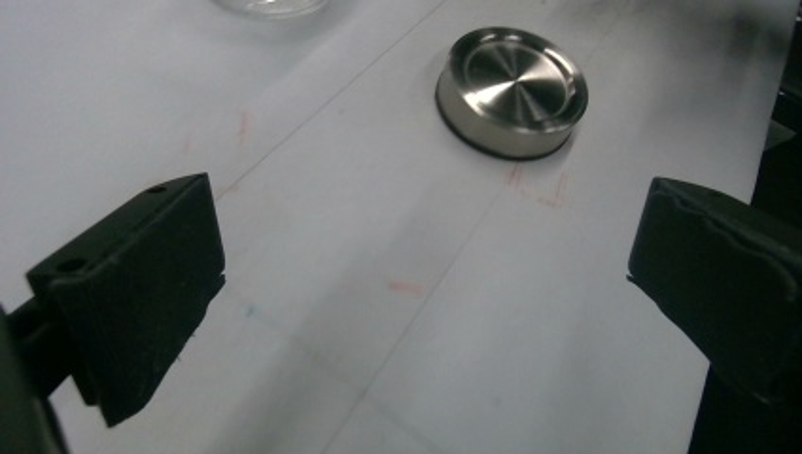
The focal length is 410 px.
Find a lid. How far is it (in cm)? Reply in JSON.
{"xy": [511, 91], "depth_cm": 19.4}
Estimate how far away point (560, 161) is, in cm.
20.2
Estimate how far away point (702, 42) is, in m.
0.274
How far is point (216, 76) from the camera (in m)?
0.197
